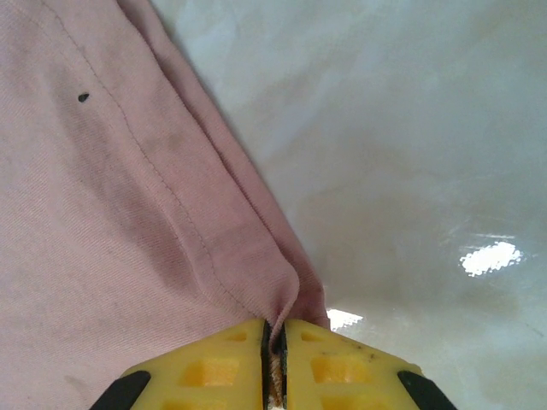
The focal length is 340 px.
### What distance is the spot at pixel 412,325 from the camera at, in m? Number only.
0.099

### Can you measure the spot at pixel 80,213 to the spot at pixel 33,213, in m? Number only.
0.023

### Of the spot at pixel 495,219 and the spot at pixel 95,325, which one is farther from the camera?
spot at pixel 95,325

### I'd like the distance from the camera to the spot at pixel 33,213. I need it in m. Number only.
0.119

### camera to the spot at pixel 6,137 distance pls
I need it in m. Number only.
0.115

